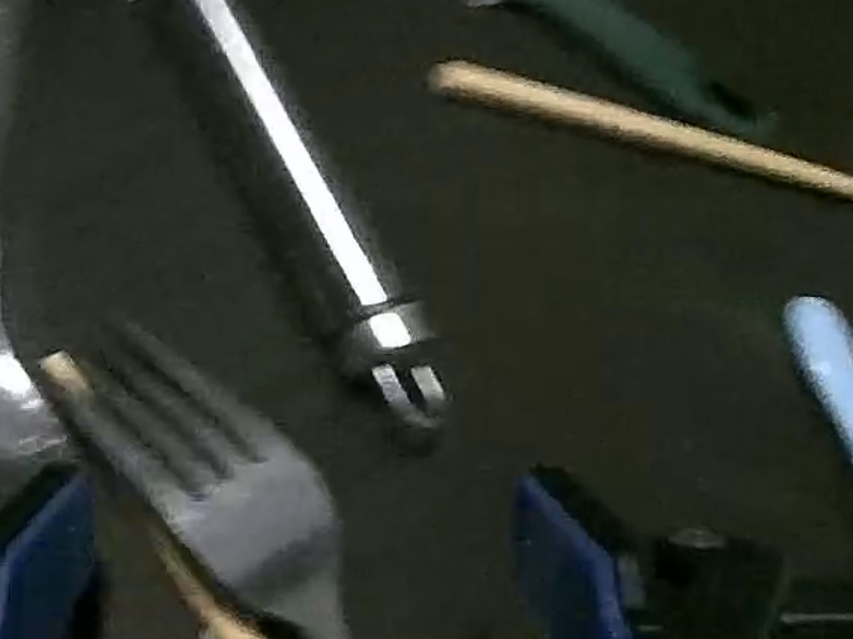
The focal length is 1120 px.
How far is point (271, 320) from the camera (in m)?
0.229
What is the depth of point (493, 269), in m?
0.261
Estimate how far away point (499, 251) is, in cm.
26.5
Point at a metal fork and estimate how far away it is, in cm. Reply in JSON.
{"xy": [207, 462], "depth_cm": 18.9}
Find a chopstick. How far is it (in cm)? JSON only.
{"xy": [475, 83], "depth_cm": 28.8}
